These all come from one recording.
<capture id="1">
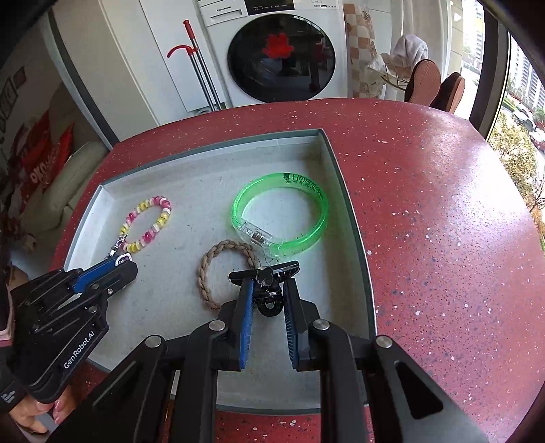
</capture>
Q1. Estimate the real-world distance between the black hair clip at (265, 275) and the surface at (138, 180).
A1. 0.205 metres

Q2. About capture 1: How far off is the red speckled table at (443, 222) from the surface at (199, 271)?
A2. 0.214 metres

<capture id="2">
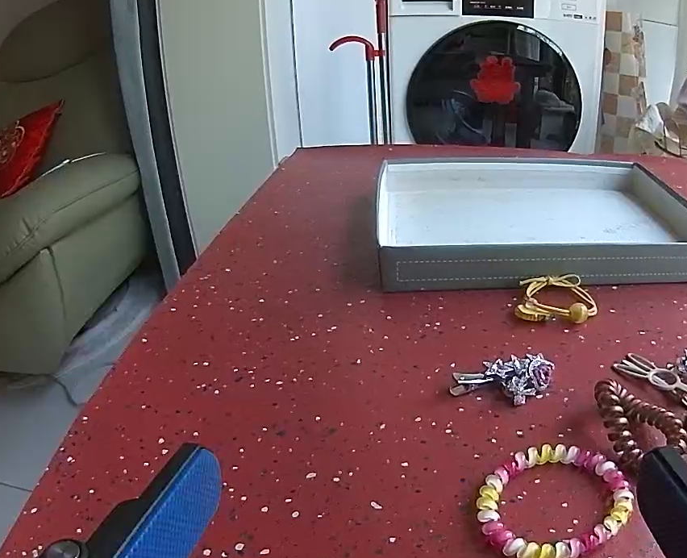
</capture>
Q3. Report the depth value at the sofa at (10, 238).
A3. 0.835 metres

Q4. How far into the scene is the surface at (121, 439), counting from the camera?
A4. 0.259 metres

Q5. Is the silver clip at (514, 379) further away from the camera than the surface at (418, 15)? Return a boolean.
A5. false

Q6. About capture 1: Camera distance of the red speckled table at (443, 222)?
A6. 0.139 metres

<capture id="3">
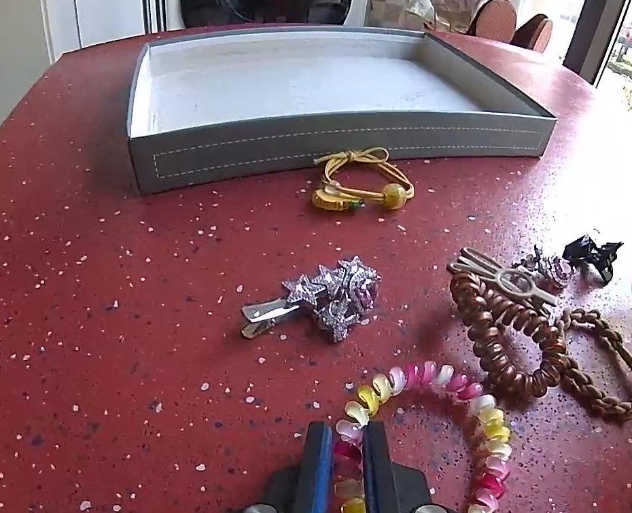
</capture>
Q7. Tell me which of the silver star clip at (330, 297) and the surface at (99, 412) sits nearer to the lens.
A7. the surface at (99, 412)

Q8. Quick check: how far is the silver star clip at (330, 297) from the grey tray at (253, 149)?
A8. 0.102 metres

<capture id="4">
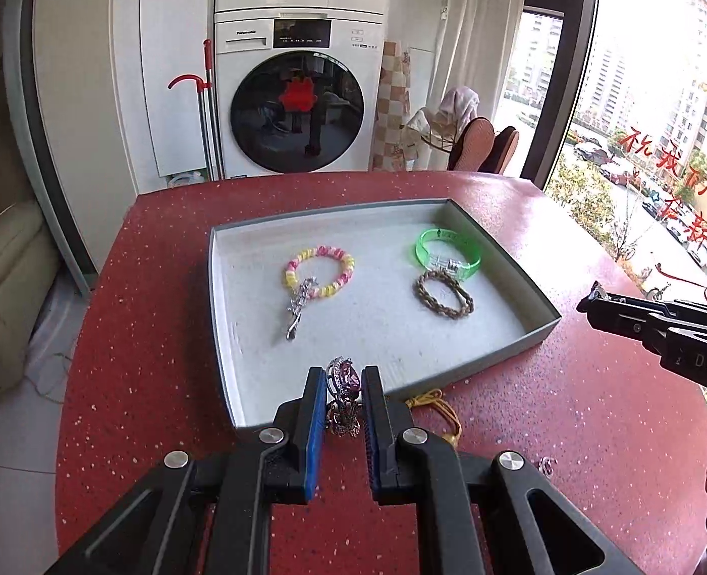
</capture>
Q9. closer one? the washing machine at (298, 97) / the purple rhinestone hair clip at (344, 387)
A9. the purple rhinestone hair clip

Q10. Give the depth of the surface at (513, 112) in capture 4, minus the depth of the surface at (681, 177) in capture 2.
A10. 0.766 metres

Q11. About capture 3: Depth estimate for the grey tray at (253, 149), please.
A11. 0.224 metres

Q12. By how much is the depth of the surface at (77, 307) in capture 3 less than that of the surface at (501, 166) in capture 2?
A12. 0.341 metres

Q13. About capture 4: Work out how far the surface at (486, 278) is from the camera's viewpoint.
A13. 0.323 metres

